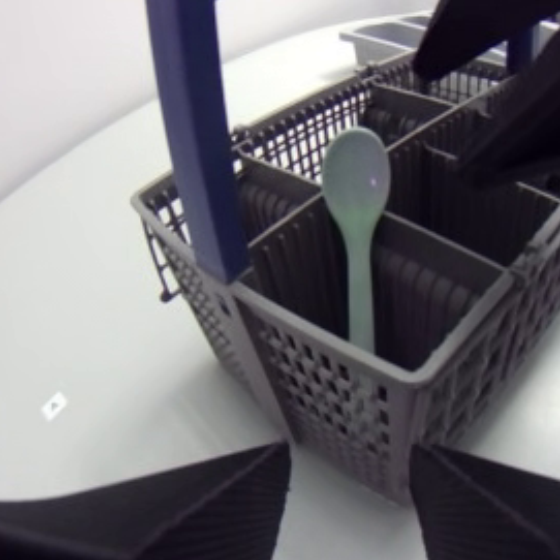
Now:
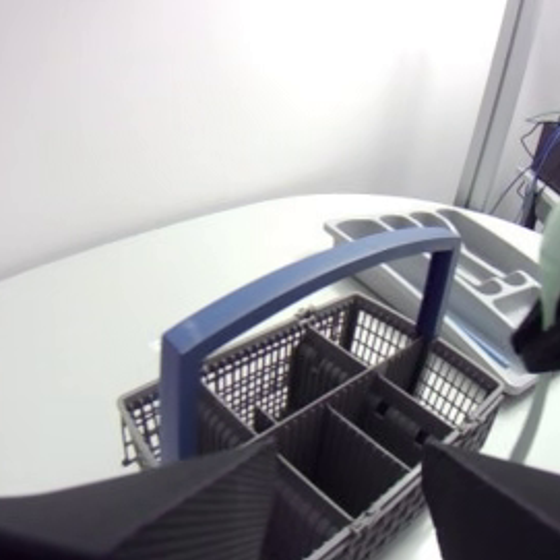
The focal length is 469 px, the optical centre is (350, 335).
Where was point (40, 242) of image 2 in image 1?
[36, 147]
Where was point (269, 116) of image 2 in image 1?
out of view
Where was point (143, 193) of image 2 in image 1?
[135, 65]
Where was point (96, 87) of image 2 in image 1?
out of view
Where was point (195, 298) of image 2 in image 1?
hidden
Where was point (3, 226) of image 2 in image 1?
out of view
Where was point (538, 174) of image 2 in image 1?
out of view
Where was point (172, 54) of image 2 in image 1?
out of view
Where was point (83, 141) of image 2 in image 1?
[54, 31]
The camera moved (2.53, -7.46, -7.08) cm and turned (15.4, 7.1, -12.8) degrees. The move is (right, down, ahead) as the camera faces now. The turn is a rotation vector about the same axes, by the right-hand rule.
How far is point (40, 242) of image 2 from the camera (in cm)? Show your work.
Match in image 1: (36, 147)
Lens distortion: too large to triangulate
Depth by eye ≈ 55.2 cm
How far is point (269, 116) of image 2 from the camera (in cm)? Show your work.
Match in image 1: out of view, so can't triangulate
Depth by eye ≈ 75.8 cm
